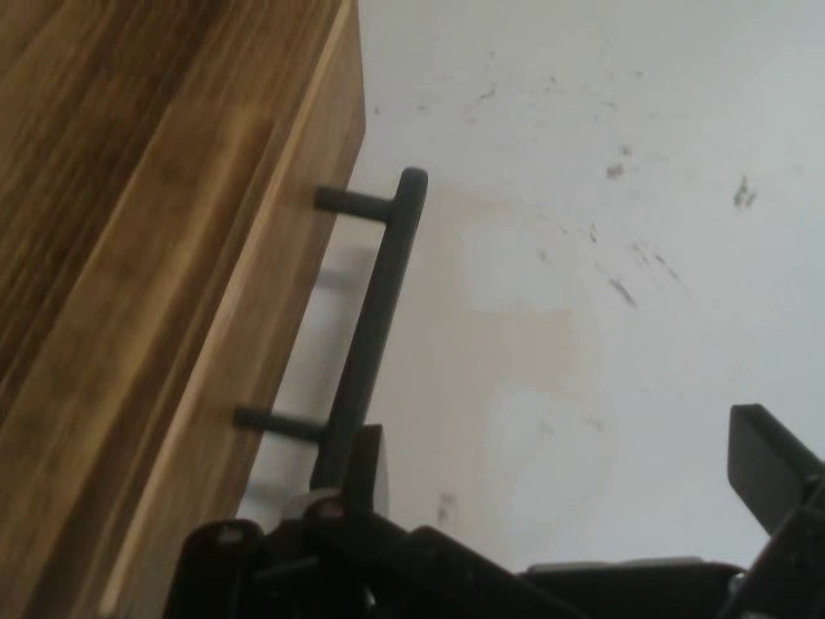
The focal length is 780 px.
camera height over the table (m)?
0.39 m
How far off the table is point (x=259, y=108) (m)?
0.14 m
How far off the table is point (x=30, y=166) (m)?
0.14 m
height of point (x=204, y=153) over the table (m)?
0.14 m
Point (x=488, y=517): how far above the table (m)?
0.00 m
